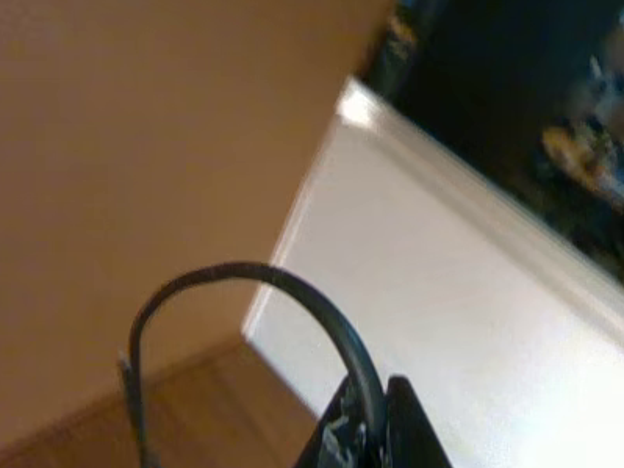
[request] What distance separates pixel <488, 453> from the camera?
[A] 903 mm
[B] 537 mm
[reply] B
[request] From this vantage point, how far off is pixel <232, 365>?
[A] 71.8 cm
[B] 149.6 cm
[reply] A
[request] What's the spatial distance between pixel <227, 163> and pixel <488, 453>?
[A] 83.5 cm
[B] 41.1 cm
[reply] B
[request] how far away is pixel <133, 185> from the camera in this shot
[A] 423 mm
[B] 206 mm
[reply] A
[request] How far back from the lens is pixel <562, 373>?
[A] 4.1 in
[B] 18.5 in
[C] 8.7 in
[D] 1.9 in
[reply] B
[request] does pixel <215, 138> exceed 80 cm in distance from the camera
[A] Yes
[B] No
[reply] B
